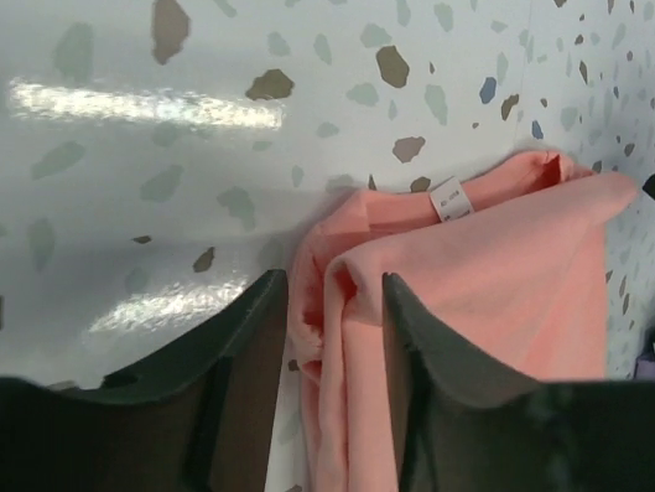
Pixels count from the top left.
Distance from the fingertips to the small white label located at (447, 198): 11 centimetres.
